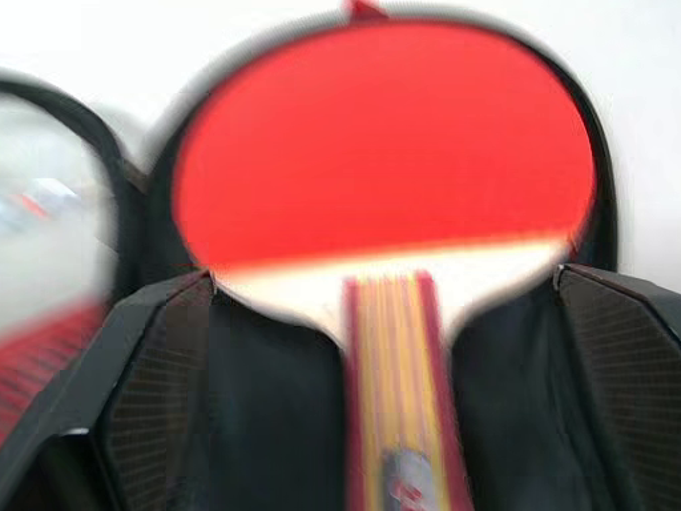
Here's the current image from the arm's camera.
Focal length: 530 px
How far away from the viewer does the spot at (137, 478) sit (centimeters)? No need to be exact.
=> Approx. 7 cm.
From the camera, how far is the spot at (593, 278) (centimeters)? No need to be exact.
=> Approx. 9 cm.
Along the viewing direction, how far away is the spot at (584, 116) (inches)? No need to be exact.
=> Approx. 9 in.
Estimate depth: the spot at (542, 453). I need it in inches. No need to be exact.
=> Approx. 6 in.
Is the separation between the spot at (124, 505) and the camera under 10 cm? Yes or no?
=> Yes.
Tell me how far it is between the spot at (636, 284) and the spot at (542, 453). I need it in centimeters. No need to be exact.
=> Approx. 9 cm.
